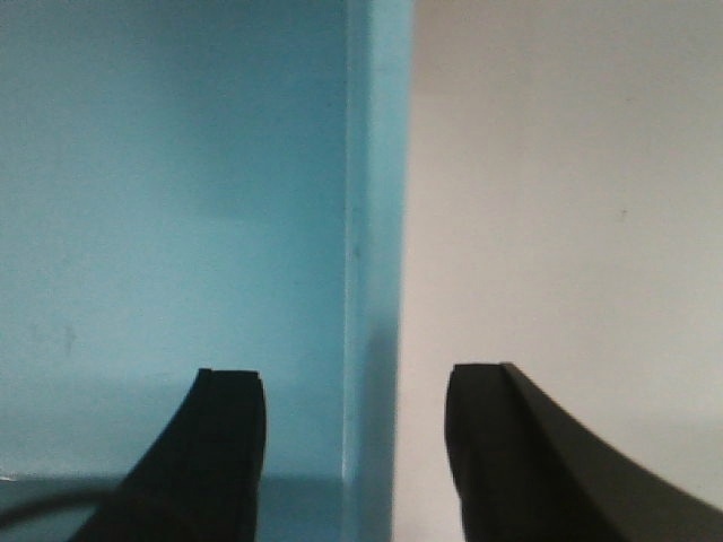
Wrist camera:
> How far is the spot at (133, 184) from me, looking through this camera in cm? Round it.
Somewhere near 16 cm.
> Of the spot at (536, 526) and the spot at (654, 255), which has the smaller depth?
The nearer one is the spot at (536, 526).
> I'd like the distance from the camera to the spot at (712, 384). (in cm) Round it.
Somewhere near 20 cm.
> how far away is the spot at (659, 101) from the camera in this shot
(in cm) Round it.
18 cm or so.
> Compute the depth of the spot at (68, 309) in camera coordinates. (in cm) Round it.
It's about 17 cm away.
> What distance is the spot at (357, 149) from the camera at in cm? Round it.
That's 18 cm.
